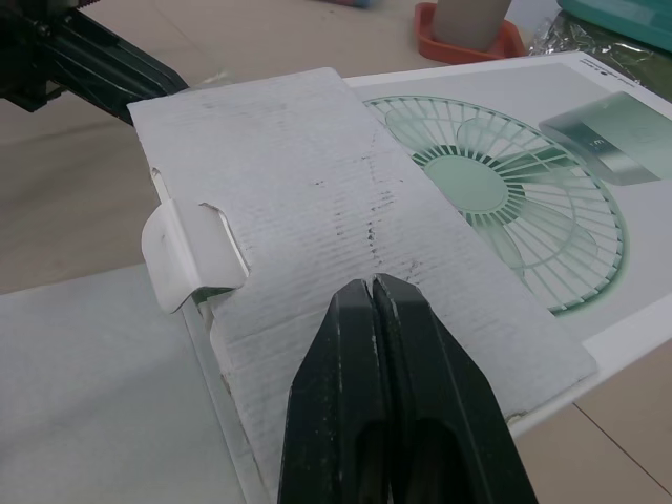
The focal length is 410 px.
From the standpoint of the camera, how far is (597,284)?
0.413 ft

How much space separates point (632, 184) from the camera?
0.529 feet

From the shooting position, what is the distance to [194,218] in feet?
0.368

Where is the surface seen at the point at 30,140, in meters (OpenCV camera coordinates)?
(-0.185, -0.070, 0.246)

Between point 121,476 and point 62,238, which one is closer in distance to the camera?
point 121,476

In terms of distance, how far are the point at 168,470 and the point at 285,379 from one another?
0.292 feet

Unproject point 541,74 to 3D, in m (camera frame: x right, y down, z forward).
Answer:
(0.106, -0.094, 0.211)

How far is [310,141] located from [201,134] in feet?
0.121

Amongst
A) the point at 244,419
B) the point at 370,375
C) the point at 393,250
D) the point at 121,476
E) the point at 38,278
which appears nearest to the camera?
the point at 370,375

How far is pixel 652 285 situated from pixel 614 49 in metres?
0.292

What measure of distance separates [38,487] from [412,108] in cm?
19.7

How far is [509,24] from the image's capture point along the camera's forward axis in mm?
425

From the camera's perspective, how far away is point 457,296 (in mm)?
109

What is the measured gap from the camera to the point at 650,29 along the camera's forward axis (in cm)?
30.4

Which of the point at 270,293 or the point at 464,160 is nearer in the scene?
the point at 270,293

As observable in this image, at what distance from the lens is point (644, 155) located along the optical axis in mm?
176

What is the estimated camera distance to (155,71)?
0.556 feet

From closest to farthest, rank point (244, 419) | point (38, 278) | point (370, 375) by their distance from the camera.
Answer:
point (370, 375) < point (244, 419) < point (38, 278)

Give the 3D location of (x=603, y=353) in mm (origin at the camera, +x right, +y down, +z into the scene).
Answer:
(73, 27, 112)

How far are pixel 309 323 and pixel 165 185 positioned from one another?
6.4 cm

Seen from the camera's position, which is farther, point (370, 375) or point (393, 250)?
point (393, 250)

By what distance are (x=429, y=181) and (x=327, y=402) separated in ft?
0.307

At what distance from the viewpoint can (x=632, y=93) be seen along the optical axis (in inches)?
8.26
